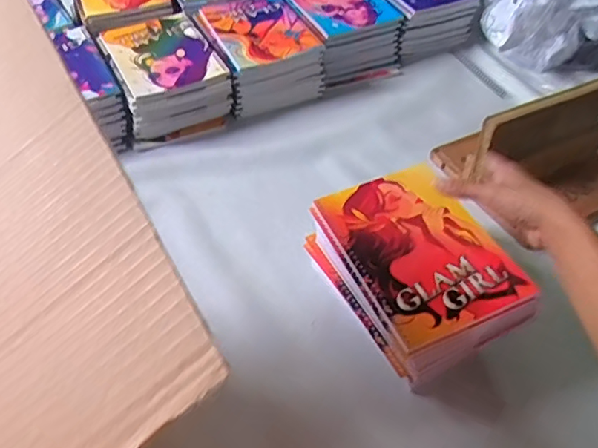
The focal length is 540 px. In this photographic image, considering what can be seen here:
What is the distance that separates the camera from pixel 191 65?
80.5cm

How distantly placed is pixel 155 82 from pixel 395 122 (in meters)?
0.374

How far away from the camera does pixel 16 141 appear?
310mm

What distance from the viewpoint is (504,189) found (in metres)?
0.508

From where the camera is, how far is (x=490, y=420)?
55.2 cm

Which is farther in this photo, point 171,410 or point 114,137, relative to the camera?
point 114,137

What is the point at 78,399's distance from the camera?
21.9 centimetres

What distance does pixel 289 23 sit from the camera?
0.878 meters

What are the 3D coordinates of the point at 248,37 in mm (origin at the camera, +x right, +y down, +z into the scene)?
(-78, -292, 845)

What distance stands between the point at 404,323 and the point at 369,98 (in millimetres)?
485

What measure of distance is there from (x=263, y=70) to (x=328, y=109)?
4.96 inches

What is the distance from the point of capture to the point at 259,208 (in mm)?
739

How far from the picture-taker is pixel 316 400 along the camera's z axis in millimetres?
564

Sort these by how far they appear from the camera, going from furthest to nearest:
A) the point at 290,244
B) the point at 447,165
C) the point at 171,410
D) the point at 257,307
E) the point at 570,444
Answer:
1. the point at 447,165
2. the point at 290,244
3. the point at 257,307
4. the point at 570,444
5. the point at 171,410

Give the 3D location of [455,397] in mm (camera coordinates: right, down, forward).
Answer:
(161, 178, 566)

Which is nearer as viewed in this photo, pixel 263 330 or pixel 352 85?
pixel 263 330

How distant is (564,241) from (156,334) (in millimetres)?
380

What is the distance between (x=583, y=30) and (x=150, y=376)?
943 mm

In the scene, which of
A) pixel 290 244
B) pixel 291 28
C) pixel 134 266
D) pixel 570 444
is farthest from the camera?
pixel 291 28

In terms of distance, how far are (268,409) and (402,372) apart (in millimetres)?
140

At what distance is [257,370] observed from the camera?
1.890ft

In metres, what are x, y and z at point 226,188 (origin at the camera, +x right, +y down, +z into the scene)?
(-0.101, -0.050, 0.757)

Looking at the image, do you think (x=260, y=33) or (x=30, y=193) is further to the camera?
(x=260, y=33)
